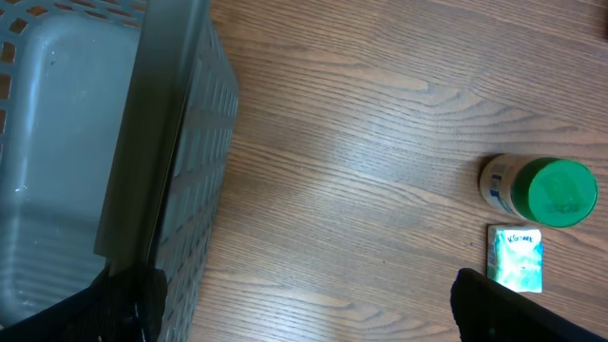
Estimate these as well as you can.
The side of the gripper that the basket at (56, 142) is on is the left.
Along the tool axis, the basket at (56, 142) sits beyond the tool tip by 26 centimetres.
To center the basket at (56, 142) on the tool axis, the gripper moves 29 centimetres to the left and 5 centimetres down.
